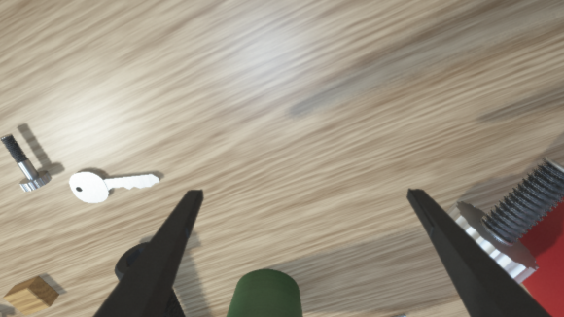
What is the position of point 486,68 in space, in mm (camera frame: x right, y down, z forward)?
(101, -44, 157)

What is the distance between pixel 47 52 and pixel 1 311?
22.0cm

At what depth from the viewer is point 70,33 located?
15.7 cm

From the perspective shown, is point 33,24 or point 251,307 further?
point 251,307

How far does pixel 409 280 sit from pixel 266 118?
15.4 centimetres

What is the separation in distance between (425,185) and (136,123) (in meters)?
0.168

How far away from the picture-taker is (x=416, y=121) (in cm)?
17.1

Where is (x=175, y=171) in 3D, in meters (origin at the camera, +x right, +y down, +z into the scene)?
(-0.062, 0.008, 0.192)

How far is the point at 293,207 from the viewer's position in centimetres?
20.1

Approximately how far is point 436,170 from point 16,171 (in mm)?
246

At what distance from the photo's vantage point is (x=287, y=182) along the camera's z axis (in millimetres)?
193

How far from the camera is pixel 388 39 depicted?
0.153 m

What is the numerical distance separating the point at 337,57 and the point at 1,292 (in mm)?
293

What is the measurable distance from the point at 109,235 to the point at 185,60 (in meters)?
0.132

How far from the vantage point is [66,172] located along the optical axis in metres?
0.195

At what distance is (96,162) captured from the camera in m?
0.191

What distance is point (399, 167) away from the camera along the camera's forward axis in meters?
0.185

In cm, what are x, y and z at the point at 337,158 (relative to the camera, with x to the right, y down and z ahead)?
(3.1, 0.0, 18.4)

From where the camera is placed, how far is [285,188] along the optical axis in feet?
0.638
